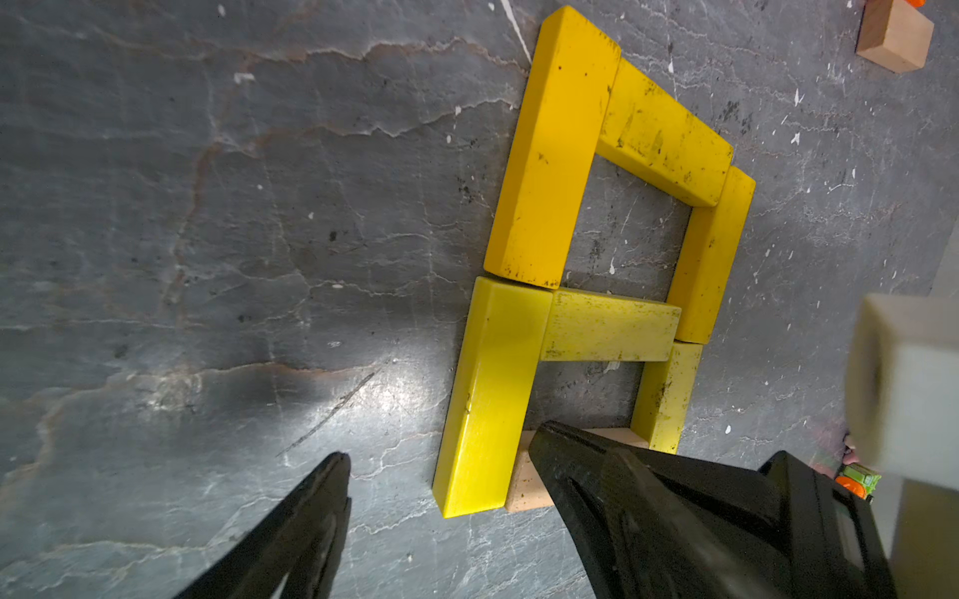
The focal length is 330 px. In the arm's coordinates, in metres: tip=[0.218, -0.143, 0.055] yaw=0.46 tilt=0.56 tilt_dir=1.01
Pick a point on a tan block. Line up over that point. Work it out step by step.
Tan block: at (528, 487)
Going straight down, the gripper lands at: (424, 400)
Error right in the picture ≈ 0.042 m
Error up in the picture ≈ -0.044 m
Picture right, in the arm's axes = (cos(yaw), sin(yaw)) = (cos(0.46), sin(0.46)) = (0.896, 0.444)
Picture up, in the arm's axes = (-sin(yaw), cos(yaw)) = (-0.444, 0.896)
Move = error right × picture right + error up × picture up = 0.042 × (0.896, 0.444) + (-0.044) × (-0.444, 0.896) = (0.057, -0.021) m
New position = tip + move = (0.218, -0.143) + (0.057, -0.021) = (0.275, -0.164) m
Distance to move = √(0.057² + (-0.021)²) = 0.061 m
Lined up already (within 0.02 m)? 0.061 ≥ 0.02, so no
